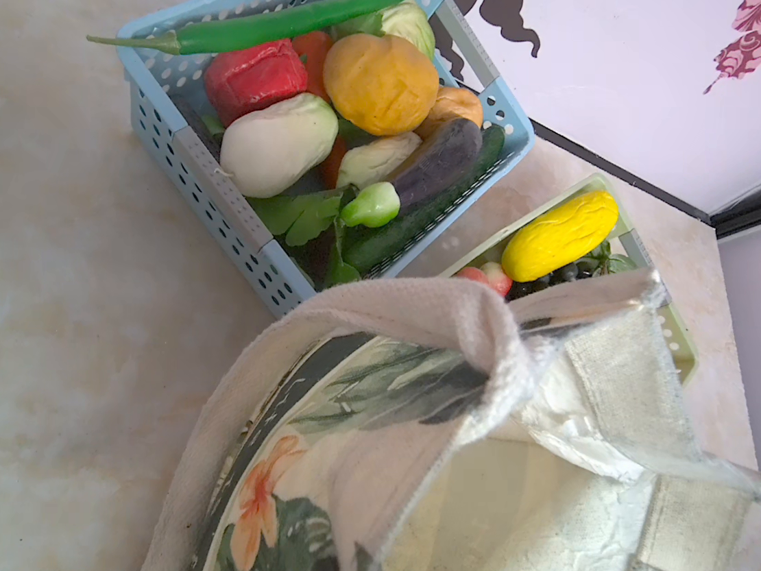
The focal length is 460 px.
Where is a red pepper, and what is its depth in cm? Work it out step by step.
Position in the image: (251, 78)
Opposite edges: (207, 97), (298, 56)
Apparent size = sqrt((298 - 207)**2 + (97 - 56)**2) = 100 px
Real size ~ 7.2 cm
Distance from the camera = focal length * real size / apparent size = 460 * 7.2 / 100 = 33.1 cm
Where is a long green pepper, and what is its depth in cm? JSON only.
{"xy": [219, 35], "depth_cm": 28.9}
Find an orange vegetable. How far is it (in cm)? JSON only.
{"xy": [311, 44], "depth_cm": 35.4}
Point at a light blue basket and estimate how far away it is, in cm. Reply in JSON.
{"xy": [160, 73], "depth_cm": 29.0}
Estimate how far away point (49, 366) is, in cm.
28.3
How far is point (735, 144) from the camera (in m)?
0.64
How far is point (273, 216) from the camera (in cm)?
30.9
